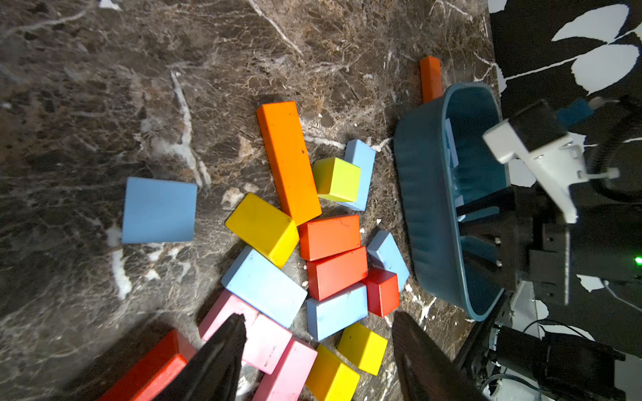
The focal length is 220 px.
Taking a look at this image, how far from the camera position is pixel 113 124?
0.410 ft

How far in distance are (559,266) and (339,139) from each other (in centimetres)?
19.7

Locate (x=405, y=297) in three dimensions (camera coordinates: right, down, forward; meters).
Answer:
(0.112, 0.120, 0.279)

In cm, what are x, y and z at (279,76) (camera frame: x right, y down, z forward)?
(-2.9, -9.1, 18.5)

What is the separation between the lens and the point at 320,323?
0.185m

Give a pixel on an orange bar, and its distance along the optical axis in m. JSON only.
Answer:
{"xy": [288, 163], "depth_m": 0.171}

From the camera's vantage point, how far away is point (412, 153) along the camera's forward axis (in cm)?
24.5

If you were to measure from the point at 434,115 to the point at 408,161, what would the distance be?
5.0 centimetres

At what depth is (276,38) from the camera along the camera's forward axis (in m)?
0.184

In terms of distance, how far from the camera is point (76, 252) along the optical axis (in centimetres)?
11.6

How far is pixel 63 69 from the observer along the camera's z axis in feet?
0.375

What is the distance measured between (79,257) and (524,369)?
569 millimetres

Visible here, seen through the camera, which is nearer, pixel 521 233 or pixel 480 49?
pixel 521 233

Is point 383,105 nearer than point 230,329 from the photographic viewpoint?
No

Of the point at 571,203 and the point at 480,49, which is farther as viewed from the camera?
the point at 480,49

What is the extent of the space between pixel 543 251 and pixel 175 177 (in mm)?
274

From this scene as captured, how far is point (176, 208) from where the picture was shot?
116 mm

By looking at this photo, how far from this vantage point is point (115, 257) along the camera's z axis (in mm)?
124
